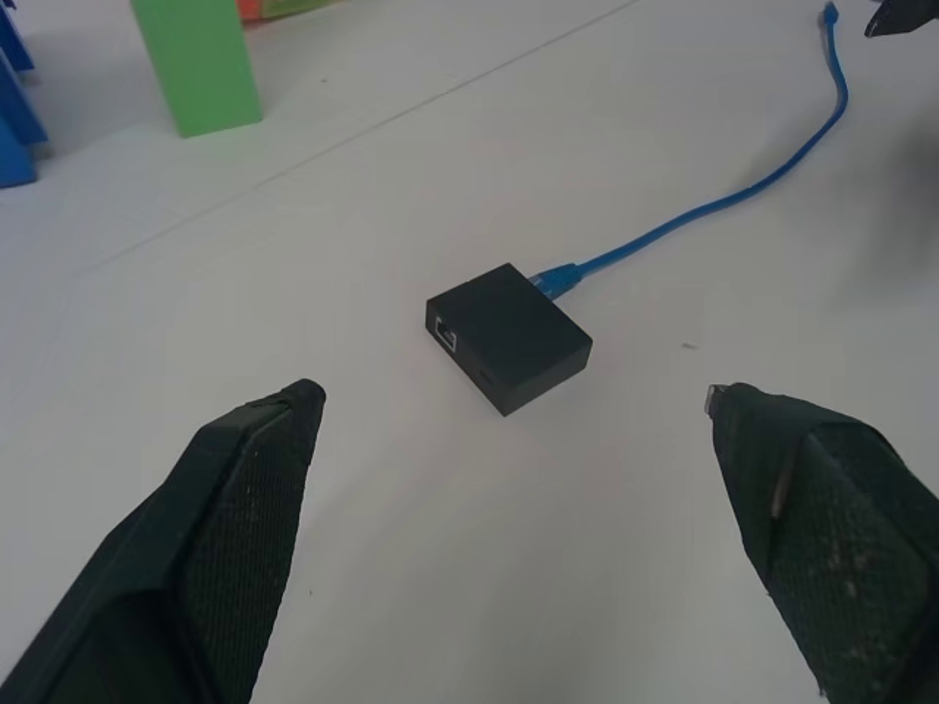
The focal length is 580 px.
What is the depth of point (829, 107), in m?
0.366
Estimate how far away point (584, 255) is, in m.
0.271
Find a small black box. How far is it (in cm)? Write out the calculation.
Pixel: (506, 336)
Opposite edges: (464, 283), (553, 384)
Size in pixels = √((553 − 464)² + (384 − 283)²) = 135 px
Physical size ≈ 5.3 cm
Depth = focal length × physical size ÷ size in pixels = 580 × 5.3 ÷ 135 = 22.8 cm
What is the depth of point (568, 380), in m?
0.233
